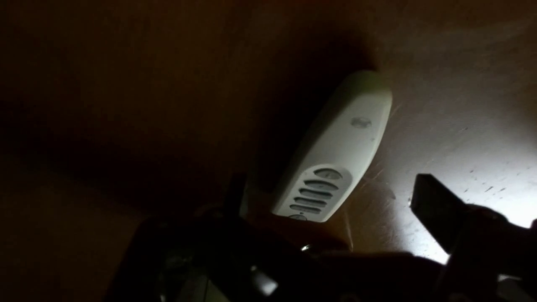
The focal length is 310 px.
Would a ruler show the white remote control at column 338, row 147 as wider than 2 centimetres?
yes

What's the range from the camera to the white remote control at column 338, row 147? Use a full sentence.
Along the camera's viewing axis, the white remote control at column 338, row 147 is 20.3 centimetres out.

